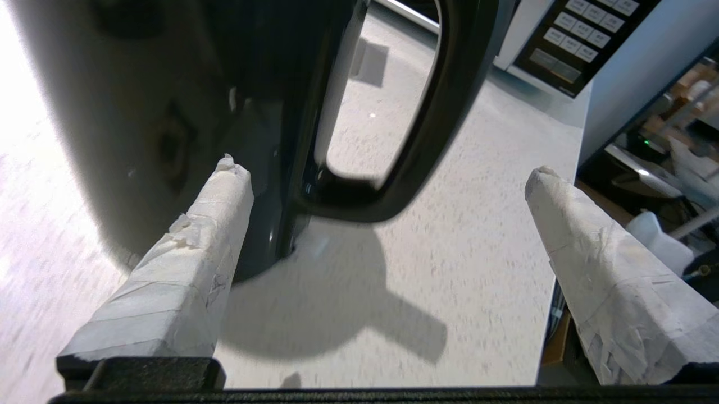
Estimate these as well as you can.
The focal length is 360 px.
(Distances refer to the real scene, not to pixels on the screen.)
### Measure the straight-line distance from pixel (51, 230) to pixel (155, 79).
roughly 6.5 inches

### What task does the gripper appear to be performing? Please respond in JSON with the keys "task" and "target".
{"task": "approaching an object, possibly to grasp it", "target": "dark, glossy container with a handle"}

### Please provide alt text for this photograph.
A gripper with two tape-wrapped fingers is positioned beside a glossy black container with a large handle on a pale speckled countertop.

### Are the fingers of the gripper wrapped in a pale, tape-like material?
Yes, both fingers are wrapped in a pale, tape-like material.

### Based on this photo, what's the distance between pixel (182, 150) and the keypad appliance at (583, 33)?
roughly 18.6 inches

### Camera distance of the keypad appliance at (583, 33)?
roughly 16.8 inches

